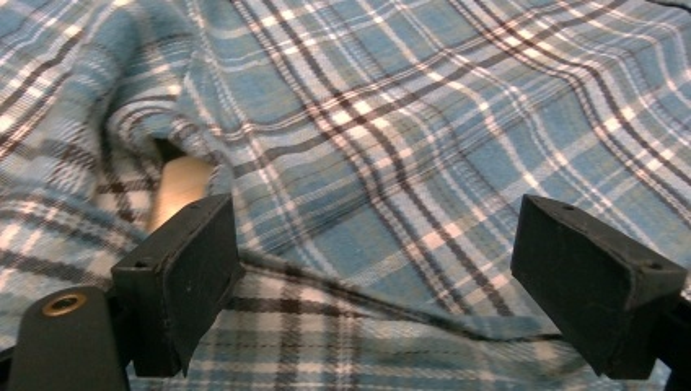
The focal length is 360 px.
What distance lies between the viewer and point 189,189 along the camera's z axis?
11.6cm

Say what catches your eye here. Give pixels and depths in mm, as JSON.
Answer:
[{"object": "table", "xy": [178, 184], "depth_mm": 117}]

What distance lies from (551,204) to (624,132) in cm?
8.3

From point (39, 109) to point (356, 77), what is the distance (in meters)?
0.121

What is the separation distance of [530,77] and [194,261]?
150 millimetres

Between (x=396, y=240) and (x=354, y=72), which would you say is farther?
(x=354, y=72)

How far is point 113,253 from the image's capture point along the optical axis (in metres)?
0.093

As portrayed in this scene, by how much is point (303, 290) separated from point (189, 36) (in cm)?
10.1

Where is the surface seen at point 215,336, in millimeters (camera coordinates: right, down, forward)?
(-34, 37, 93)

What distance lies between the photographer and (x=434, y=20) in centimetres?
16.8

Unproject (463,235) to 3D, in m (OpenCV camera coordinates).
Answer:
(0.039, 0.013, 0.117)

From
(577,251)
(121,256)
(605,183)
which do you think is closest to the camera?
(577,251)

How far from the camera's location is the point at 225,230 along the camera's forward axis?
3.27 inches

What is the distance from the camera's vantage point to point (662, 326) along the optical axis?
0.203 ft

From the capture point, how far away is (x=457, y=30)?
0.544ft

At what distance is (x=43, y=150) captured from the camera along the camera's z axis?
9.2 centimetres

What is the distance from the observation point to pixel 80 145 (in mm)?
94

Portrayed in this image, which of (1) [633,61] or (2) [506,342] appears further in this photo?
(1) [633,61]
